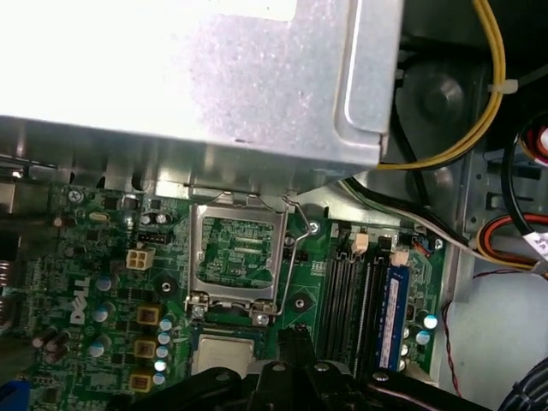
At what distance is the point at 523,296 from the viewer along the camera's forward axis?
0.695ft

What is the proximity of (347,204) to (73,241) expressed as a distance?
0.158 meters

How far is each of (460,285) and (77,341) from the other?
8.81 inches

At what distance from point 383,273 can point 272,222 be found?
0.069 metres

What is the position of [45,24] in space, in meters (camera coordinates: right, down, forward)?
(-0.033, -0.027, 0.048)

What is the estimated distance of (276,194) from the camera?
16.8 centimetres

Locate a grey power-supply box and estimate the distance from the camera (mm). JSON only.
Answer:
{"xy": [215, 76], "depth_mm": 49}

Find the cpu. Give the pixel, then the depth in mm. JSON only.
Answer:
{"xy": [223, 355], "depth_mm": 185}

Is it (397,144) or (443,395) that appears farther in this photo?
(397,144)

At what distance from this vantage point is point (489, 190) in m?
0.202

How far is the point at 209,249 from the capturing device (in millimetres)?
190

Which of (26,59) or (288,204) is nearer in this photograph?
(26,59)

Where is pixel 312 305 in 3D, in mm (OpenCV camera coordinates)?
(22, 54, 193)

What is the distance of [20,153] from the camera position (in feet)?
0.410

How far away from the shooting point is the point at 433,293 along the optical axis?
196 mm

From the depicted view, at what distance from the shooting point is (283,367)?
10.1cm

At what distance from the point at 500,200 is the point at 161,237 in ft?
0.651

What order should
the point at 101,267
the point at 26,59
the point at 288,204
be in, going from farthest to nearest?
the point at 101,267 → the point at 288,204 → the point at 26,59

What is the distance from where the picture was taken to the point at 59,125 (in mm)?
50
